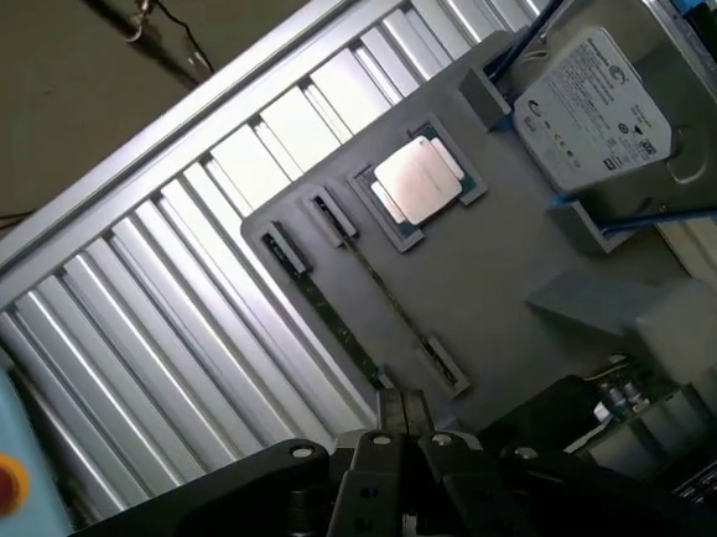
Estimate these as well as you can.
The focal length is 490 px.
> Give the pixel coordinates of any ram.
(333, 322)
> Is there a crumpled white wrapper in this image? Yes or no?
no
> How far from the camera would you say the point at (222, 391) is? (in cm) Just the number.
31.4
